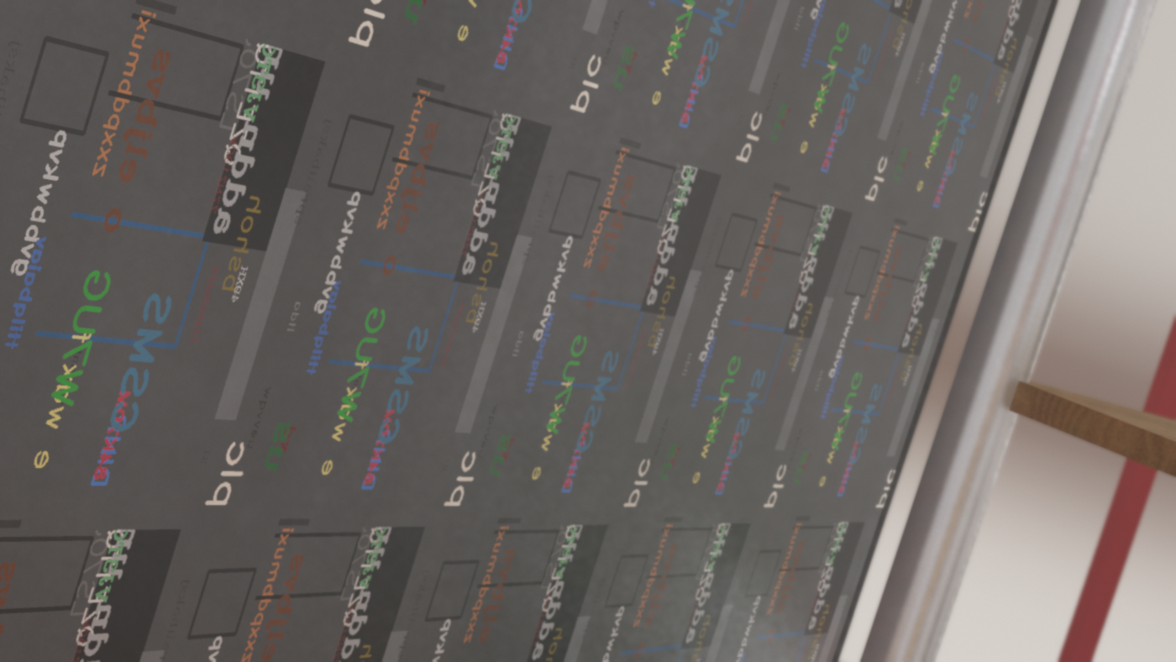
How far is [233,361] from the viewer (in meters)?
0.572

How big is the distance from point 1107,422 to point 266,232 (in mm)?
233

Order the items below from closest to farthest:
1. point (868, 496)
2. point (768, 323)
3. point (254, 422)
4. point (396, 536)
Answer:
1. point (254, 422)
2. point (396, 536)
3. point (768, 323)
4. point (868, 496)

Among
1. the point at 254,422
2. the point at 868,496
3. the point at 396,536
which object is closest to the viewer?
the point at 254,422

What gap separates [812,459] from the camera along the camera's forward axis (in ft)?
2.924

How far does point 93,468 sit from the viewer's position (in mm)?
540

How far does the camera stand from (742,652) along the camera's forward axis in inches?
35.11

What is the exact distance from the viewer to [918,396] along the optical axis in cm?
96.4

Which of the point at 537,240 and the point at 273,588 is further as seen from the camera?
the point at 537,240

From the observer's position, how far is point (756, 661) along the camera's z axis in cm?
90.6

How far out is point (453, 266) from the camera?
2.102ft

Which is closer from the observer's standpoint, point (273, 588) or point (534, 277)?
point (273, 588)

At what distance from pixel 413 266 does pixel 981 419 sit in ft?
0.554

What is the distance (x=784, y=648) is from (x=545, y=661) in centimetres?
18.7

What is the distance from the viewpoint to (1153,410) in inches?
164.09

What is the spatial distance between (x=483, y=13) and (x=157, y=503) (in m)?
0.140

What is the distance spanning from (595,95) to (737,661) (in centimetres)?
28.0

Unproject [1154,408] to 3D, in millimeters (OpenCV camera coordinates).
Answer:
(900, 123, 4167)

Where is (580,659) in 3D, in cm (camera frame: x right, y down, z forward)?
(-0.2, 9.8, 77.9)

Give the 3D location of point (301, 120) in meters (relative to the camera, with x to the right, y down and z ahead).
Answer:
(-0.062, -0.045, 0.565)

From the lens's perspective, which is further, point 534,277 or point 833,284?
point 833,284

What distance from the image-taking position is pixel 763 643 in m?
0.907

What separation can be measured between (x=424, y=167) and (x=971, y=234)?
387 millimetres
